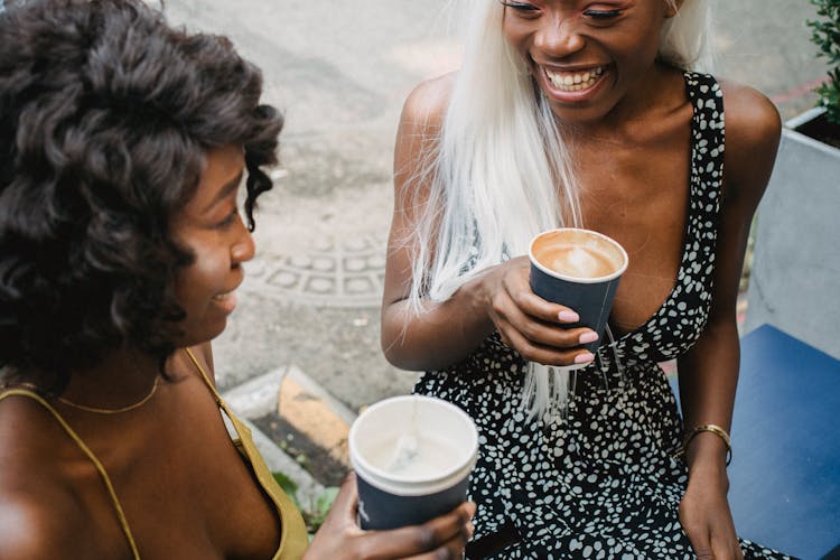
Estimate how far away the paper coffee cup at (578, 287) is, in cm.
174.1
